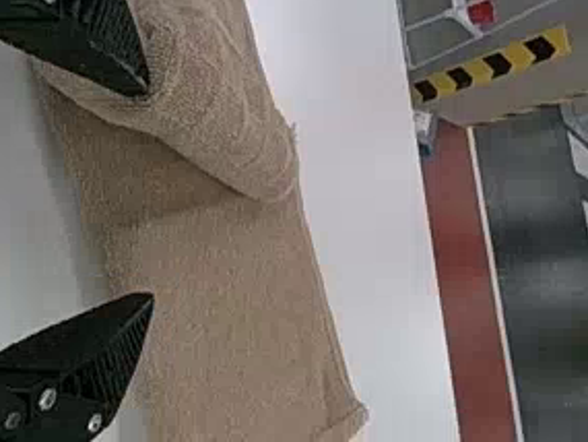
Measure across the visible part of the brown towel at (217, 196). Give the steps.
Real size ≈ 14.5 cm
Edges: (89, 232), (296, 174)
Apparent size = sqrt((296 - 89)^2 + (232 - 174)^2) = 215 px
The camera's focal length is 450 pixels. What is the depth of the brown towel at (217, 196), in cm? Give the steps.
Distance from the camera = focal length * real size / apparent size = 450 * 14.5 / 215 = 30.3 cm
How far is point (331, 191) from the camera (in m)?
0.413
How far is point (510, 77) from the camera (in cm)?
221.5
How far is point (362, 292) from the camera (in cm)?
41.9
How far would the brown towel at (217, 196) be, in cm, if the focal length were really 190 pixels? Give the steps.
Distance from the camera = focal length * real size / apparent size = 190 * 14.5 / 215 = 12.8 cm
